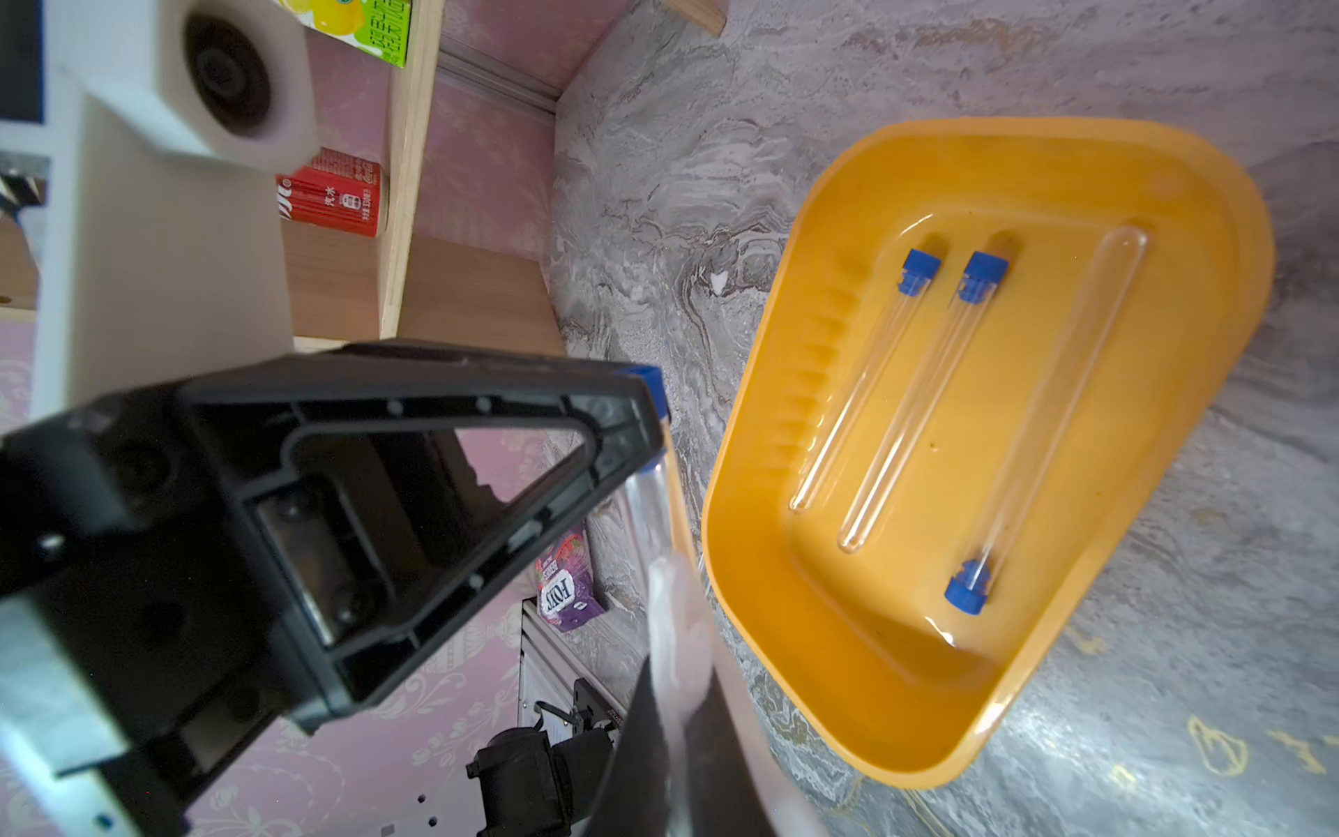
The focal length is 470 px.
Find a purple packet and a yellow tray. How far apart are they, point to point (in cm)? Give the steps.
Purple packet: pixel (569, 605), depth ≈ 54.2 cm
Yellow tray: pixel (848, 623), depth ≈ 27.0 cm
Difference in the image plane ≈ 23.9 cm
Depth difference = 54.2 - 27.0 = 27.2 cm
Total distance = sqrt(difference in the image plane^2 + depth difference^2) = sqrt(23.9^2 + 27.2^2) = 36.2 cm
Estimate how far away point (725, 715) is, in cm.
7.4
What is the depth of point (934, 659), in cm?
23.6
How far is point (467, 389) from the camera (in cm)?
8.8
